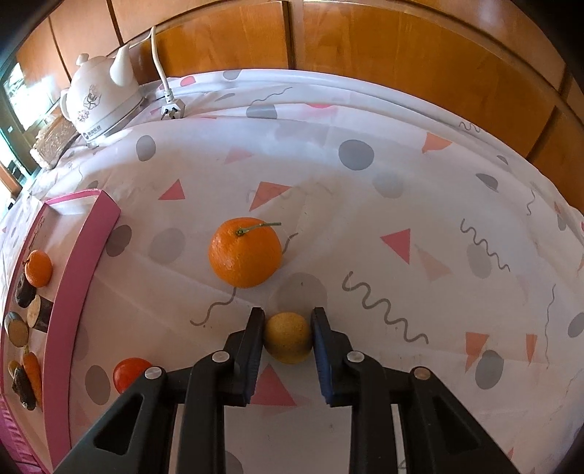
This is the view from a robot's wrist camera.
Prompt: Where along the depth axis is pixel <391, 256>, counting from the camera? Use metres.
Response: 0.142 m.

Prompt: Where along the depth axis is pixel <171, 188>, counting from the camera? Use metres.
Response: 0.178 m.

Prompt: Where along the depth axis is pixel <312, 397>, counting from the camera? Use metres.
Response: 0.105 m.

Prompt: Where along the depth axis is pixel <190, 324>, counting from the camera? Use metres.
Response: 0.125 m.

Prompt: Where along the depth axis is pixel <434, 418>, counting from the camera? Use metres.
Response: 0.041 m.

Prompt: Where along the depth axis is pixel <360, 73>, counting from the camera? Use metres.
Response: 0.215 m.

